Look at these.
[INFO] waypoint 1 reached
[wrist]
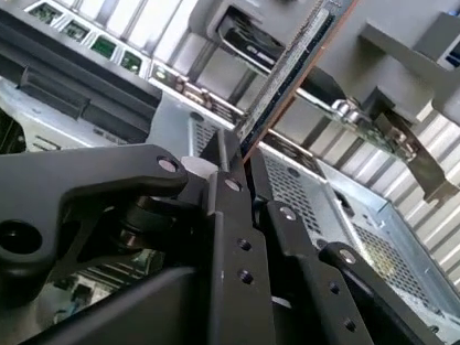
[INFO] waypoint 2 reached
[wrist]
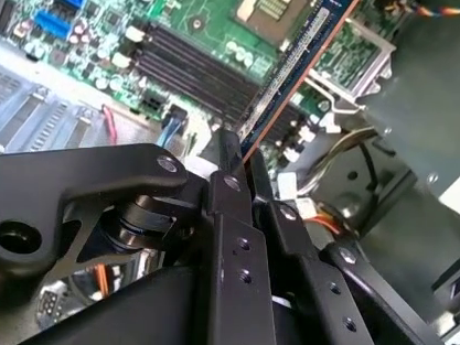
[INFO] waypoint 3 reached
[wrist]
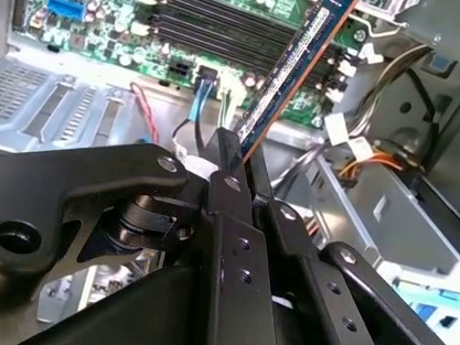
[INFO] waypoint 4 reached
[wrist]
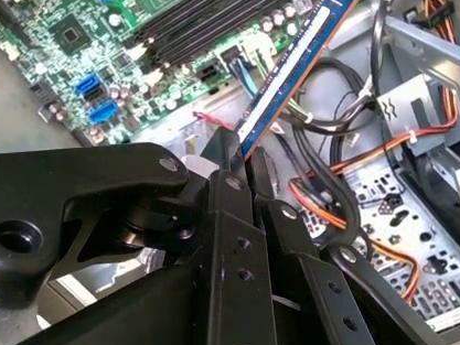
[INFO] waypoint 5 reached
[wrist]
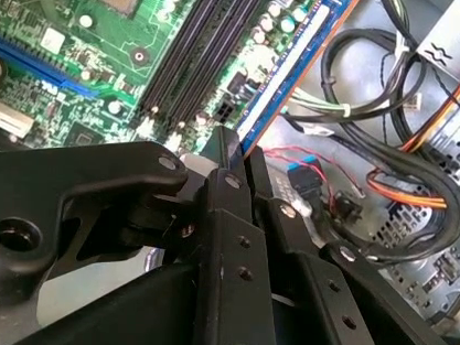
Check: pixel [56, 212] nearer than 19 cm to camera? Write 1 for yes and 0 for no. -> 1
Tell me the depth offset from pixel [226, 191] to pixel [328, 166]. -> around 21.6 cm
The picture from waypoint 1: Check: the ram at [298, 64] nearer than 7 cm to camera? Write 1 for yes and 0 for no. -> 0
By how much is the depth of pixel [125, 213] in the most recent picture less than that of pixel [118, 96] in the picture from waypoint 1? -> 10.5 cm
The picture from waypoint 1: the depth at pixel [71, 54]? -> around 19.7 cm
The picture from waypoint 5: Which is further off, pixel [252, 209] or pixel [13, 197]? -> pixel [252, 209]
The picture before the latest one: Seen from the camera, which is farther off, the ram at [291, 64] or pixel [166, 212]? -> the ram at [291, 64]
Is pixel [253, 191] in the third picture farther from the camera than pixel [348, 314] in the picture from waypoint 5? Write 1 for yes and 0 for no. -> 1
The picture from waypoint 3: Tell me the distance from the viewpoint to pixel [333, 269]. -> around 10.2 cm
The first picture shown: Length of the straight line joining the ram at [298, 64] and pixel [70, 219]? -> around 8.4 cm
